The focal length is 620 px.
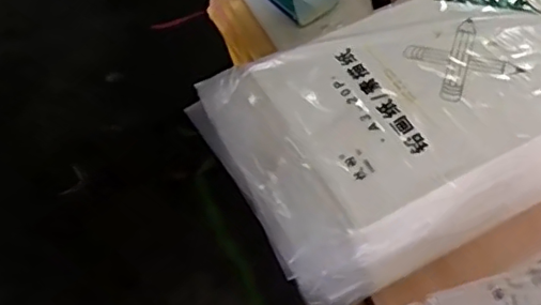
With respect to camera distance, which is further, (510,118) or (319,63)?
(319,63)

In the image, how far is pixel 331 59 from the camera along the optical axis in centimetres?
79.4

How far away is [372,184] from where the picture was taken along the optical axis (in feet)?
2.240

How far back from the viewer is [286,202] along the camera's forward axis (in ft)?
2.200

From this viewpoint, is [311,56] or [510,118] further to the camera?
[311,56]

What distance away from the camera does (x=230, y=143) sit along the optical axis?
0.757 meters

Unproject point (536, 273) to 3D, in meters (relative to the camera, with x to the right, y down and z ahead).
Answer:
(0.279, 0.128, 0.631)

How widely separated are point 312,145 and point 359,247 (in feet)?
0.435

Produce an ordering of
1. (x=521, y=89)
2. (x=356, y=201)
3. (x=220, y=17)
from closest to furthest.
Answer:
(x=356, y=201), (x=521, y=89), (x=220, y=17)

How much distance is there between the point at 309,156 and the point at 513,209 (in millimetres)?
281

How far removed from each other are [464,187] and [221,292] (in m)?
0.971

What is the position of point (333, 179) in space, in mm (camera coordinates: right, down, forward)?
(69, 29, 681)

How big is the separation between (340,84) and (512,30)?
0.247 m

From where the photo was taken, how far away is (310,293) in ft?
2.276

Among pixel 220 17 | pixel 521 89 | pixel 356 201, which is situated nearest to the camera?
pixel 356 201

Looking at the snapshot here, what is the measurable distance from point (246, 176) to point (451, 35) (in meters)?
0.332

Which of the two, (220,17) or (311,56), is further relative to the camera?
(220,17)

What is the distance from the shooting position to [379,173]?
68.9 cm

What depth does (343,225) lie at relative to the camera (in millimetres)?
647

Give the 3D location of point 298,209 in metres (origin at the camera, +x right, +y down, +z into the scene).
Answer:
(0.031, 0.060, 0.662)

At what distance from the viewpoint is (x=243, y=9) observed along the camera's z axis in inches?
42.44

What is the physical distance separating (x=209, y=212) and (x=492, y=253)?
3.229ft

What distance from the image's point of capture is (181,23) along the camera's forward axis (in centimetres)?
210.0
